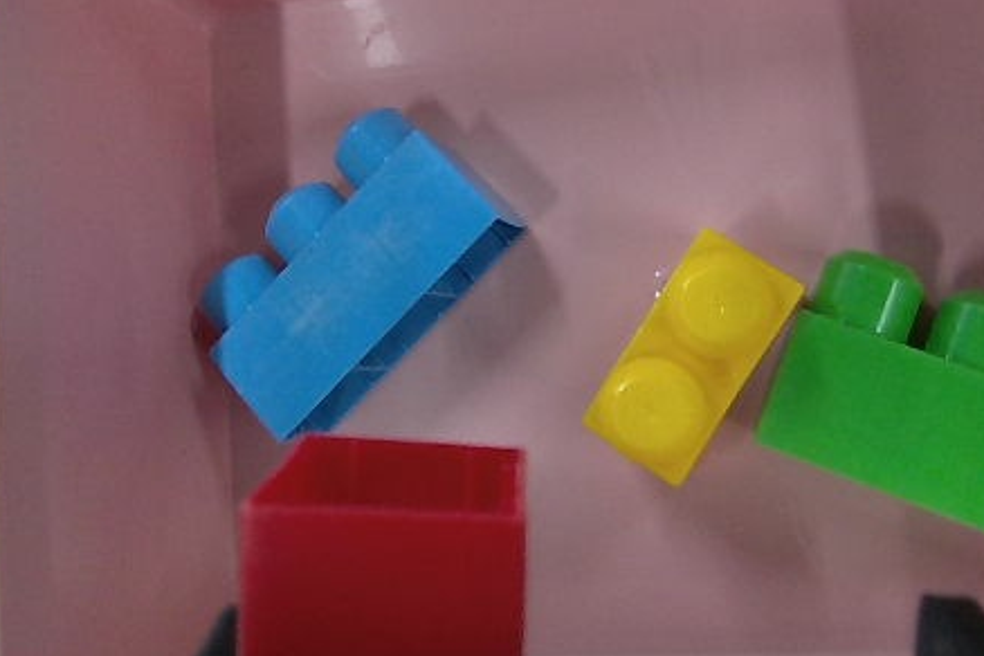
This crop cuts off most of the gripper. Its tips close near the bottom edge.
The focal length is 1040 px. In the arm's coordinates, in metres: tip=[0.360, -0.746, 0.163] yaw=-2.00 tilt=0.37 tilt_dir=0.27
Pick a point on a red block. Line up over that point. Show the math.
Red block: pixel (378, 607)
Where the gripper would land: (592, 626)
Error right in the picture ≈ -0.015 m
Error up in the picture ≈ 0.011 m
Picture right, in the arm's axes = (cos(yaw), sin(yaw)) = (cos(-2.00), sin(-2.00)) = (-0.416, -0.909)
Picture up, in the arm's axes = (-sin(yaw), cos(yaw)) = (0.909, -0.416)
Move = error right × picture right + error up × picture up = -0.015 × (-0.416, -0.909) + 0.011 × (0.909, -0.416) = (0.016, 0.009) m
New position = tip + move = (0.360, -0.746) + (0.016, 0.009) = (0.376, -0.737) m
Length of the move = √(0.016² + 0.009²) = 0.018 m
Already lined up (within 0.02 m)? 0.018 < 0.02, so yes
